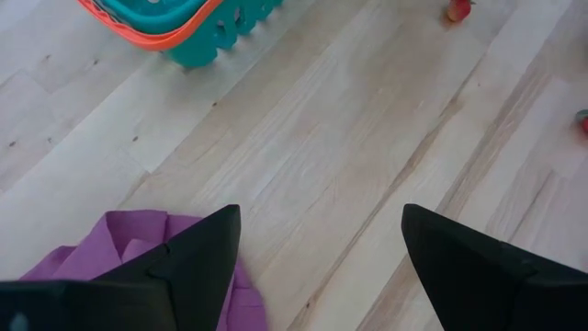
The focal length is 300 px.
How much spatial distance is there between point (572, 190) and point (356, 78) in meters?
0.242

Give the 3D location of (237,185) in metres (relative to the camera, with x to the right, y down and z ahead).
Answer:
(-0.056, 0.016, 0.284)

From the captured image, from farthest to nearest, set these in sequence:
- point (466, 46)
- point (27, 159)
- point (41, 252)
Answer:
point (466, 46), point (27, 159), point (41, 252)

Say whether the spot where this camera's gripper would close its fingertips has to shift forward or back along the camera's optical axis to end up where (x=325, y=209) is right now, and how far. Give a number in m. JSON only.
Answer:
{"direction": "forward", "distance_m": 0.170}

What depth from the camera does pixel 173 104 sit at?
303 millimetres

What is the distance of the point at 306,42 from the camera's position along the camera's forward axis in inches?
12.85

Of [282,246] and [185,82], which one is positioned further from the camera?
[185,82]

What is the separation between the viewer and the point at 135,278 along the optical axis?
0.058 m

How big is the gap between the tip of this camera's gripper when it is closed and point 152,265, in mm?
62

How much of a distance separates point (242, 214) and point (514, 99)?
0.310 meters

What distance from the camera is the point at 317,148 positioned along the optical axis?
0.969ft

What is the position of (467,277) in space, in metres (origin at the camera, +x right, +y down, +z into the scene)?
(0.042, 0.026, 0.072)

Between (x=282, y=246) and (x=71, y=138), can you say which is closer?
(x=282, y=246)

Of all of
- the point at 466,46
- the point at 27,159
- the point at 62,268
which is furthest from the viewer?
the point at 466,46

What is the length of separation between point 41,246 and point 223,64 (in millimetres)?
242

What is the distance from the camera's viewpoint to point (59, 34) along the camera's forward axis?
0.320 metres

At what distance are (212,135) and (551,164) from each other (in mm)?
343

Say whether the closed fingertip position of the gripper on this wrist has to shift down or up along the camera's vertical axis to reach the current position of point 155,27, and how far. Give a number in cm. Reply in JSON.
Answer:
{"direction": "up", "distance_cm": 12.4}

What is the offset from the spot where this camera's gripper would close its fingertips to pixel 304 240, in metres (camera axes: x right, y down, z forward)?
(-0.003, 0.047, 0.163)

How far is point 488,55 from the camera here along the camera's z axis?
12.93 inches

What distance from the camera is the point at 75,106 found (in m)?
0.300

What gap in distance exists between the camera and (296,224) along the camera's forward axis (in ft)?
0.905

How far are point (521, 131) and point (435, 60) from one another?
0.116 metres

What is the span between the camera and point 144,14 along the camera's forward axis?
0.229 meters

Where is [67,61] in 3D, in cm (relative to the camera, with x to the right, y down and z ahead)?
(-24.3, -11.4, 31.3)

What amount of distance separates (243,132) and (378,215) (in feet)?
0.502

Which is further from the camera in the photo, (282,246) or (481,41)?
(481,41)
